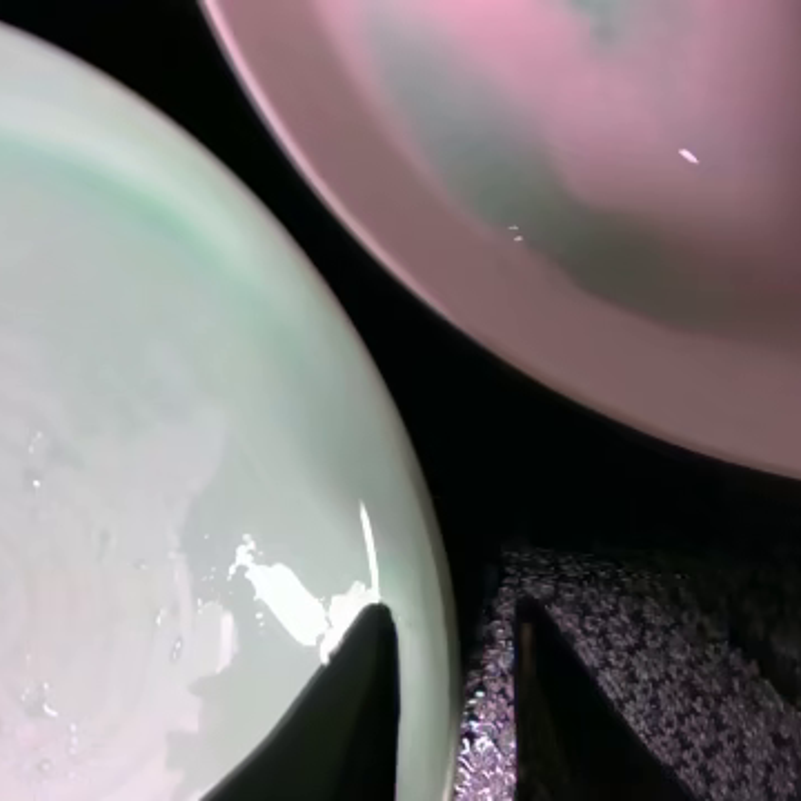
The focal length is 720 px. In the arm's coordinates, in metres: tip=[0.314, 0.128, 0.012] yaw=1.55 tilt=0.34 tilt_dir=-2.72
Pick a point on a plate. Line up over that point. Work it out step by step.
Plate: at (83, 515)
Spot straight below the gripper: (455, 615)
Gap right in the picture ≈ -0.065 m
Gap up in the picture ≈ 0.011 m
Picture right, in the arm's axes = (cos(yaw), sin(yaw)) = (cos(1.55), sin(1.55)) = (0.021, 1.000)
Picture up, in the arm's axes = (-sin(yaw), cos(yaw)) = (-1.000, 0.021)
Move = gap right × picture right + gap up × picture up = -0.065 × (0.021, 1.000) + 0.011 × (-1.000, 0.021) = (-0.012, -0.065) m
Goal = tip + move = (0.314, 0.128) + (-0.012, -0.065) = (0.302, 0.063) m
Length of the move = √((-0.012)² + (-0.065)²) = 0.066 m
Lined up before moving (within 0.02 m)? 0.066 ≥ 0.02, so no
